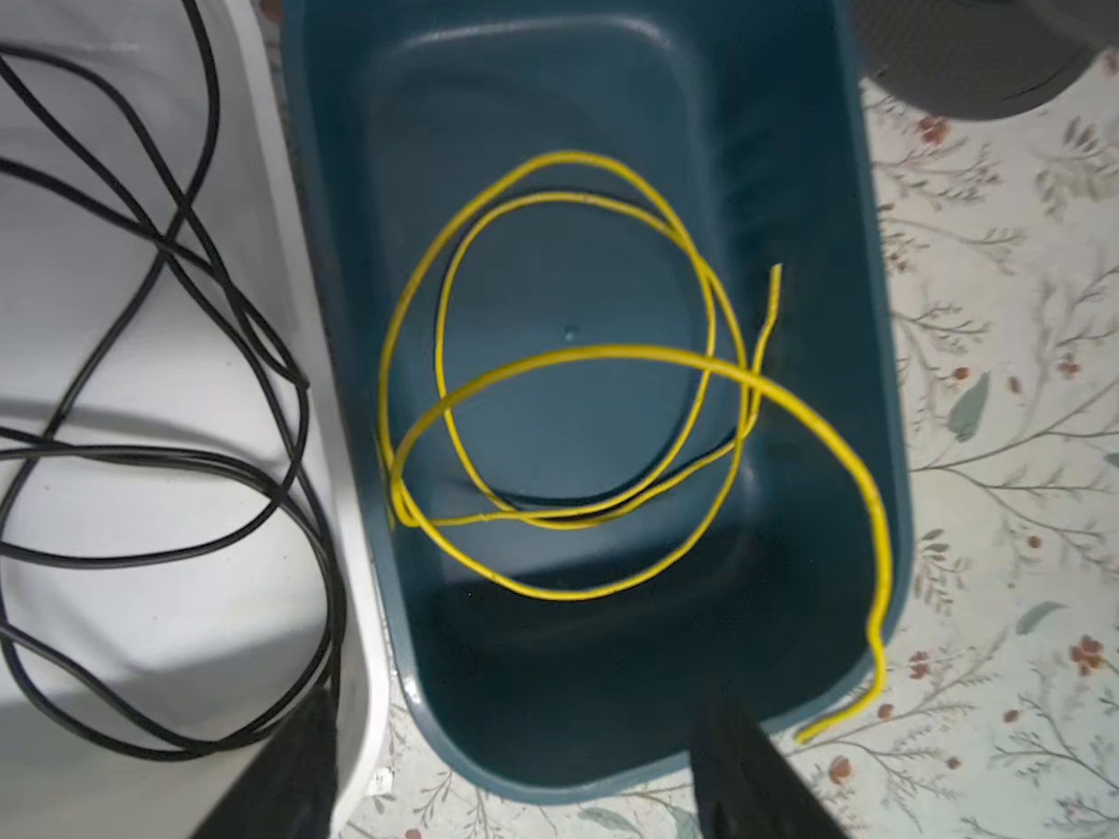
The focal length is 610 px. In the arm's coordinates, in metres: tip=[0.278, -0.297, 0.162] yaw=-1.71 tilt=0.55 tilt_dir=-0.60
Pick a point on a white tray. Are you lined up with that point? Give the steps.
White tray: at (284, 214)
Spot straight below the gripper: (413, 533)
Offset right in the image ≈ -0.039 m
Offset up in the image ≈ 0.091 m
Image right, in the arm's axes = (cos(yaw), sin(yaw)) = (cos(-1.71), sin(-1.71)) = (-0.139, -0.990)
Image up, in the arm's axes = (-sin(yaw), cos(yaw)) = (0.990, -0.139)
Move = offset right × image right + offset up × image up = -0.039 × (-0.139, -0.990) + 0.091 × (0.990, -0.139) = (0.096, 0.026) m
Goal = tip + move = (0.278, -0.297) + (0.096, 0.026) = (0.374, -0.271) m
Length of the move = √(0.096² + 0.026²) = 0.099 m
Lined up (within 0.02 m)? 0.099 ≥ 0.02, so no
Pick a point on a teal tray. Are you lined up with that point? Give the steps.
Teal tray: at (872, 306)
Spot straight below the gripper: (413, 533)
Offset right in the image ≈ 0.141 m
Offset up in the image ≈ 0.073 m
Image right, in the arm's axes = (cos(yaw), sin(yaw)) = (cos(-1.71), sin(-1.71)) = (-0.139, -0.990)
Image up, in the arm's axes = (-sin(yaw), cos(yaw)) = (0.990, -0.139)
Move = offset right × image right + offset up × image up = 0.141 × (-0.139, -0.990) + 0.073 × (0.990, -0.139) = (0.053, -0.150) m
Goal = tip + move = (0.278, -0.297) + (0.053, -0.150) = (0.331, -0.447) m
Length of the move = √(0.053² + (-0.150)²) = 0.159 m
Lined up (within 0.02 m)? 0.159 ≥ 0.02, so no
